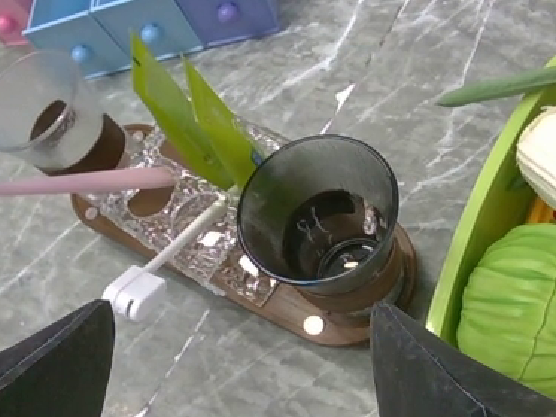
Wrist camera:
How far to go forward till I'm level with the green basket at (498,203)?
Still 152 millimeters.
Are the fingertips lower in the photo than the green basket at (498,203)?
Yes.
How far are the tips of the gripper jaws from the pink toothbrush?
roughly 202 millimeters
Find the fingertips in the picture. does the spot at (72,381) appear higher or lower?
The spot at (72,381) is lower in the picture.
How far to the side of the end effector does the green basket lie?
Approximately 141 millimeters to the right.
